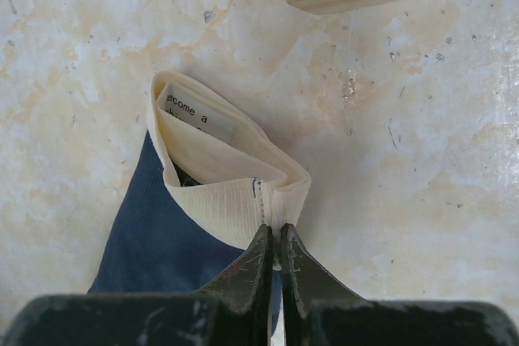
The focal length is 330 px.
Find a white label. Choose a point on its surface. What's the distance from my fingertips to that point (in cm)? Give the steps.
Where the fingertips would meet: pixel (279, 230), depth ≈ 14.9 cm
White label: pixel (181, 104), depth ≈ 19.0 cm
Forward = object depth − fingertip depth = 19.0 − 14.9 = 4.1 cm
Right of the fingertips ≈ -5.8 cm
Down from the fingertips ≈ -6.7 cm
Straight-line distance = √(forward² + right² + down²) = √(4.1² + (-5.8)² + (-6.7)²) = 9.8 cm
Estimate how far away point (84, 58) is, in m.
0.220
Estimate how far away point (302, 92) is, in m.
0.180
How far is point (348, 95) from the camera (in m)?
0.172
